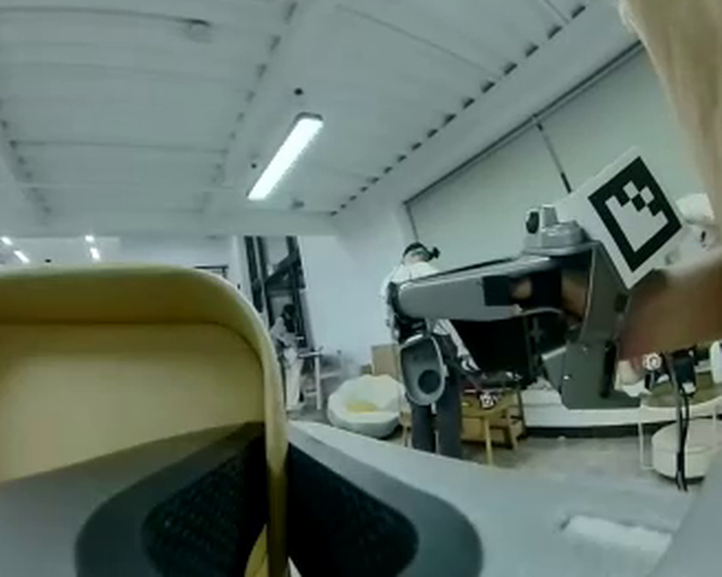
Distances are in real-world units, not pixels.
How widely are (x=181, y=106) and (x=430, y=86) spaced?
1958 mm

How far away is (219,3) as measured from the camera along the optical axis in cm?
129.7

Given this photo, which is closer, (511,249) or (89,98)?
(89,98)

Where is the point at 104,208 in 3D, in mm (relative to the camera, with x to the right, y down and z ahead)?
(-2753, -864, 2852)

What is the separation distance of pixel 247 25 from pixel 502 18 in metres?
1.733

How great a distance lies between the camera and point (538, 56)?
2.295 meters

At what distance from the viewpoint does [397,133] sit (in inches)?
119.53

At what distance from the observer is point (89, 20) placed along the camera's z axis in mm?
1039

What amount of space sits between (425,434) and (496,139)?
2581mm

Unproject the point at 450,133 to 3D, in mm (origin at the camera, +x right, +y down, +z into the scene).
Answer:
(903, -1452, 3064)

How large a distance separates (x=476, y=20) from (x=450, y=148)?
127.5 cm

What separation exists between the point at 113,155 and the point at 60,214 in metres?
1.395

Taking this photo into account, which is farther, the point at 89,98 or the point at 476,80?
the point at 476,80

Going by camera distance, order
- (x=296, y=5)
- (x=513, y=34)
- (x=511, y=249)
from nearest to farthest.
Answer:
(x=296, y=5) < (x=513, y=34) < (x=511, y=249)

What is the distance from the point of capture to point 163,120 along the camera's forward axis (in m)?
1.988

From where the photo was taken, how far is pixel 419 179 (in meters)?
3.450

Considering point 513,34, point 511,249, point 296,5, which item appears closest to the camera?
point 296,5

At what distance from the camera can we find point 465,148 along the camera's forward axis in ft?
9.893

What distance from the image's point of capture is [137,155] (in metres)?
2.245

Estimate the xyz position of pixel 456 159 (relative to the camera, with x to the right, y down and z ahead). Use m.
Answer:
(0.970, -1.225, 3.178)

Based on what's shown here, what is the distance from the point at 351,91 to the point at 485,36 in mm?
1072

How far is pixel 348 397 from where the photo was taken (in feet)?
12.600

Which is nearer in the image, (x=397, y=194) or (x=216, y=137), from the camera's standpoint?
(x=216, y=137)
